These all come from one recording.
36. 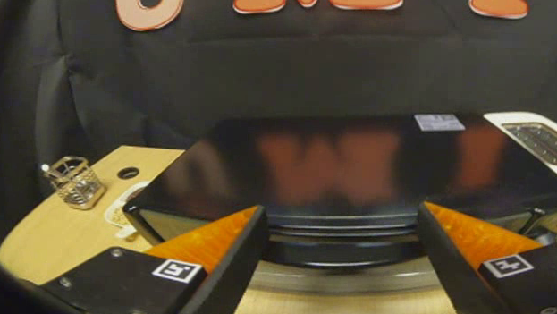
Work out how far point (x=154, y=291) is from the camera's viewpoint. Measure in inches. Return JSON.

{"value_in": 3.2}

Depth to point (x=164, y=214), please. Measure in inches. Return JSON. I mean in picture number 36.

{"value_in": 8.8}

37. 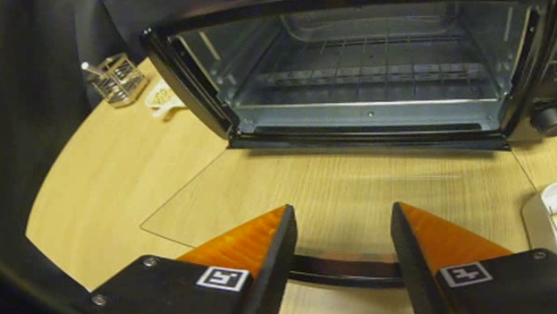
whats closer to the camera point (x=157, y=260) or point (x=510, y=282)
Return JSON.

{"value": "point (x=510, y=282)"}

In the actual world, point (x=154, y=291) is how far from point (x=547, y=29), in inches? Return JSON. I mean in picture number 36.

{"value_in": 32.9}

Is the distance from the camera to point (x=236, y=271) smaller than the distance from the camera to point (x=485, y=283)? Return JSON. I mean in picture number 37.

{"value": false}

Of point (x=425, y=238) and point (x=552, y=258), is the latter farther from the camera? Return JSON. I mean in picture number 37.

{"value": false}

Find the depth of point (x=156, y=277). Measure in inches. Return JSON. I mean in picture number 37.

{"value_in": 3.3}

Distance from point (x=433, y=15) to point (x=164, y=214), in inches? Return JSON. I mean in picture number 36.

{"value_in": 24.5}

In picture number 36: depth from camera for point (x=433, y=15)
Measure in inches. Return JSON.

{"value_in": 18.9}

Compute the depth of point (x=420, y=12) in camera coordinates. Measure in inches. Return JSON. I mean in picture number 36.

{"value_in": 19.1}

